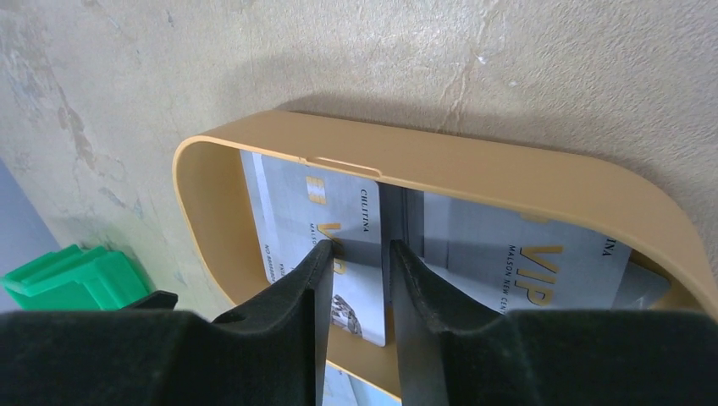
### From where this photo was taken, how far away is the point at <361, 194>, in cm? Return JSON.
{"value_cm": 12.9}

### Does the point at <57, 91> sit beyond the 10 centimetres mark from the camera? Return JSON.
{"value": true}

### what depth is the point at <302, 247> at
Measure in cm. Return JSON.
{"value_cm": 16.0}

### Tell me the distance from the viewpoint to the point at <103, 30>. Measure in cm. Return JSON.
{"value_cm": 21.0}

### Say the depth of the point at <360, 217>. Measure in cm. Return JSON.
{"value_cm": 13.4}

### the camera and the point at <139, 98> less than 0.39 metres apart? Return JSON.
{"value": true}

